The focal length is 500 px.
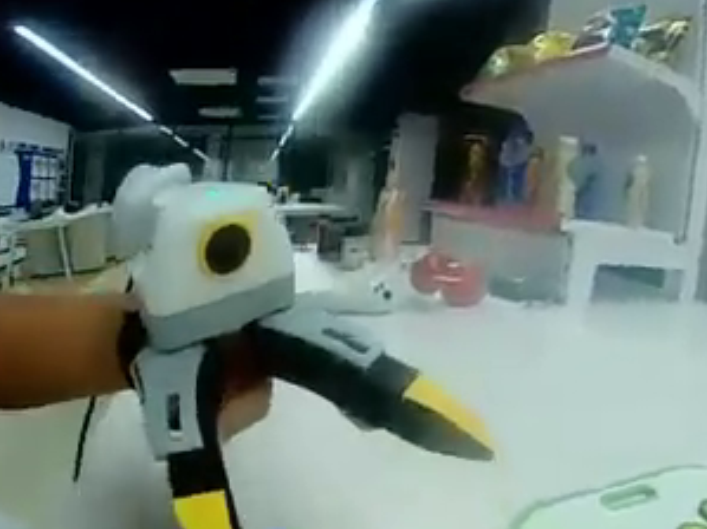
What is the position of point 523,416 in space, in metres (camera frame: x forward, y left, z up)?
(0.410, -0.148, -0.136)

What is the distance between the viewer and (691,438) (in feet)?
1.125

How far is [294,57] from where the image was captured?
5.478m

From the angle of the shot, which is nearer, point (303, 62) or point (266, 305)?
point (266, 305)

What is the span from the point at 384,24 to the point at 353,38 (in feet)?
1.196

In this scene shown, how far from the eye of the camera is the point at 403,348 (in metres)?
0.615

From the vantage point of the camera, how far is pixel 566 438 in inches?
14.41

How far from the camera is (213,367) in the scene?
0.225 meters

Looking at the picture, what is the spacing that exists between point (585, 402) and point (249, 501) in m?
0.331

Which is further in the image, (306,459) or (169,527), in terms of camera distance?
(306,459)

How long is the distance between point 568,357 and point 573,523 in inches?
14.00

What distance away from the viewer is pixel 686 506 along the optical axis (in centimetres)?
24.2

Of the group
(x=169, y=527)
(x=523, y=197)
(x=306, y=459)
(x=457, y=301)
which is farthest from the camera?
(x=523, y=197)

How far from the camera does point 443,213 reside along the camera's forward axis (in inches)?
55.91

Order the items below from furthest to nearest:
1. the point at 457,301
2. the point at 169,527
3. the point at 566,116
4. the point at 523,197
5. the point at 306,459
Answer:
the point at 566,116 > the point at 523,197 > the point at 457,301 > the point at 306,459 > the point at 169,527

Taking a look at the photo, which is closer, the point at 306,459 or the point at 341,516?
the point at 341,516

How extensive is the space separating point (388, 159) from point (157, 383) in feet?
20.745

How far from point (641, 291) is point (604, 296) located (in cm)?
17.1

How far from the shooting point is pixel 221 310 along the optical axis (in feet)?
0.740

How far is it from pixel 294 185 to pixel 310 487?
633.8cm

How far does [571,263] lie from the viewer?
87.5cm

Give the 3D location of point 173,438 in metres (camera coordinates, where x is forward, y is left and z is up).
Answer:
(0.185, 0.077, -0.064)

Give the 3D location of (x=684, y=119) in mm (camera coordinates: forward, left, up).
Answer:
(923, -714, 365)
